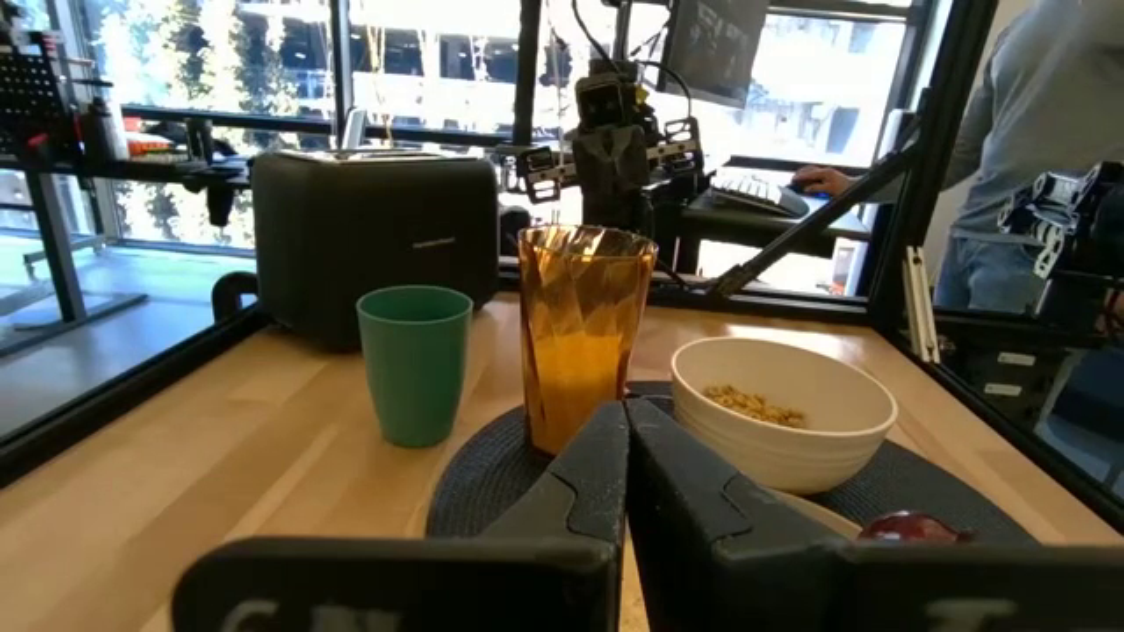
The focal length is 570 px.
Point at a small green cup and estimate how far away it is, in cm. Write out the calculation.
Position in the image: (427, 401)
Endpoints: (414, 287), (414, 446)
Apparent size = 446 - 287 = 159 px
Physical size ≈ 11.5 cm
Depth = focal length · physical size / apparent size = 570 · 11.5 / 159 = 41.2 cm
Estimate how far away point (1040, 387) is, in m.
0.747
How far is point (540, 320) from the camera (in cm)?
35.9
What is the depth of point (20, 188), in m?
2.654
